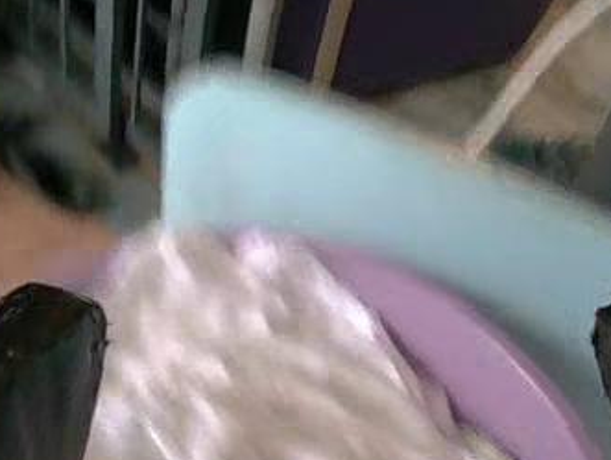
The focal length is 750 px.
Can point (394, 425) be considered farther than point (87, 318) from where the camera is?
Yes

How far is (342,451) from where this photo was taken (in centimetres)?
37.0

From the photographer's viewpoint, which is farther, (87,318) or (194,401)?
(194,401)

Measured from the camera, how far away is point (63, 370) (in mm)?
87

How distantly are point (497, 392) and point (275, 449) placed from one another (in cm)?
13.5

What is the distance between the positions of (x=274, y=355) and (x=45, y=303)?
31.5cm

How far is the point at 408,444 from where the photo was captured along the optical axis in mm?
387

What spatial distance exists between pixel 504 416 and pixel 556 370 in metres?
0.061

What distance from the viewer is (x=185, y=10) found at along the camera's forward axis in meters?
1.206

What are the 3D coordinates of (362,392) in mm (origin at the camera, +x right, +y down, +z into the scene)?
(31, 88, 403)

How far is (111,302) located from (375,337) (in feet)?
0.489

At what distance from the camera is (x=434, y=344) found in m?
0.428

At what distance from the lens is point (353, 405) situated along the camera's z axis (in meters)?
0.395

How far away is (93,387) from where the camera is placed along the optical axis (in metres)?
0.104

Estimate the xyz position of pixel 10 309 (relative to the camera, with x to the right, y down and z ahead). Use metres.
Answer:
(-0.035, 0.009, 0.087)

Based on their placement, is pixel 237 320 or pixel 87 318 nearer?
pixel 87 318

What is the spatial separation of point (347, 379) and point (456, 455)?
69mm

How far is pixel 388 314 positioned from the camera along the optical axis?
438 millimetres

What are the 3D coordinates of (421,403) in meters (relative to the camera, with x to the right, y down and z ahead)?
(0.064, 0.096, 0.411)

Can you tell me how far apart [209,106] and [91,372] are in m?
0.391

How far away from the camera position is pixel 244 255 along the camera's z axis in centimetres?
45.6
